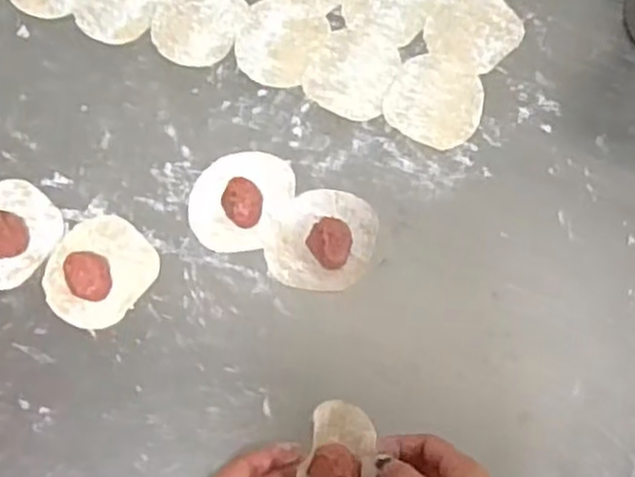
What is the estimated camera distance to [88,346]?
1.763ft

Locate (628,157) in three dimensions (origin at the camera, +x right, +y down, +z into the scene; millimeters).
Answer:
(254, -64, 599)

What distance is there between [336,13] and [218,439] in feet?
1.240

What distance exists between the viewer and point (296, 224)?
1.884 feet

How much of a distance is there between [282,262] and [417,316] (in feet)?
0.360

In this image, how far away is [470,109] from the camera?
61.6cm

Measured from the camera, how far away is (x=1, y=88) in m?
0.632

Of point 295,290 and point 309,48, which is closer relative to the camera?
point 295,290

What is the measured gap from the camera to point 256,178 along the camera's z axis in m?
0.590

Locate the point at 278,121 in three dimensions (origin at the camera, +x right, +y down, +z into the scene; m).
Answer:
(-0.031, -0.094, 0.616)

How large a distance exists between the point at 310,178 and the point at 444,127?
0.392ft

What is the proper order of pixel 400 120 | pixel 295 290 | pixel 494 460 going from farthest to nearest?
pixel 400 120
pixel 295 290
pixel 494 460

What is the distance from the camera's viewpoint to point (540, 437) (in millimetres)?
507

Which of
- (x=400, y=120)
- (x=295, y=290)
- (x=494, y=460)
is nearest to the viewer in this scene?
(x=494, y=460)

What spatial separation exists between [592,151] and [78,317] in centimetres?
42.4

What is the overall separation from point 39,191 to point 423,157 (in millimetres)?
305

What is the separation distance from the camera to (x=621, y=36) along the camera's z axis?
2.139ft

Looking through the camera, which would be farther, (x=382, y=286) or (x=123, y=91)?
(x=123, y=91)

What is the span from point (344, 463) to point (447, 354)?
114 mm

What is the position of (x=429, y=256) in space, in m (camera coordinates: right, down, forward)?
(0.086, 0.015, 0.562)

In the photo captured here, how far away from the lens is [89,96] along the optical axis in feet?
2.077

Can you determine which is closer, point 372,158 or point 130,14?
point 372,158

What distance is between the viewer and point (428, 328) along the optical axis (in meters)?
0.539
